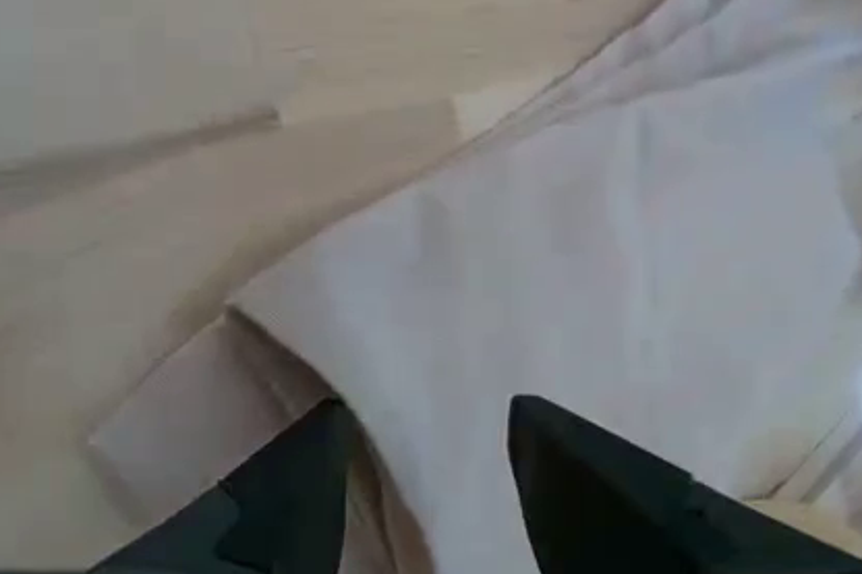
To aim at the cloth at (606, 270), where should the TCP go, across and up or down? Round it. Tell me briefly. About 6 centimetres right and 0 centimetres up.
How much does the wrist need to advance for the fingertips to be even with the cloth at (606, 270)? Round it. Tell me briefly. Roughly 8 centimetres ahead of the tips.
